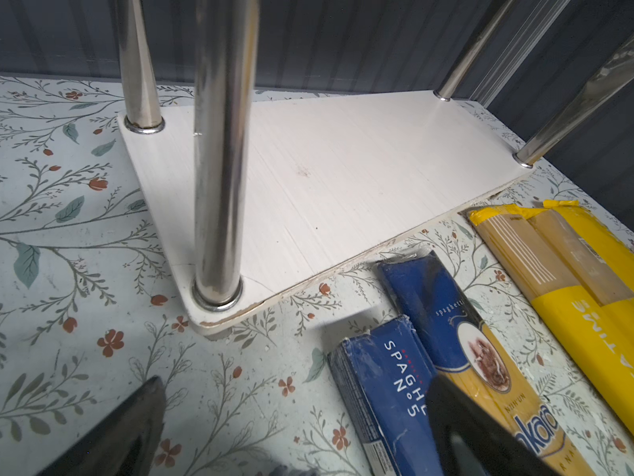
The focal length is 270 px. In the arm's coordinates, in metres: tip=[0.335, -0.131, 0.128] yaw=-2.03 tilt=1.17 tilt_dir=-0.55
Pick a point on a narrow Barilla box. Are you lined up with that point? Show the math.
Narrow Barilla box: at (380, 383)
Going straight down, the gripper lands at: (255, 432)
Gap right in the image ≈ 0.079 m
Gap up in the image ≈ 0.023 m
Image right, in the arm's axes = (cos(yaw), sin(yaw)) = (cos(-2.03), sin(-2.03)) = (-0.443, -0.896)
Image up, in the arm's axes = (-sin(yaw), cos(yaw)) = (0.896, -0.443)
Move = gap right · image right + gap up · image up = 0.079 · (-0.443, -0.896) + 0.023 · (0.896, -0.443) = (-0.014, -0.081) m
New position = tip + move = (0.335, -0.131) + (-0.014, -0.081) = (0.321, -0.212) m
Length of the move = √((-0.014)² + (-0.081)²) = 0.082 m
Lined up (within 0.02 m)? 0.082 ≥ 0.02, so no
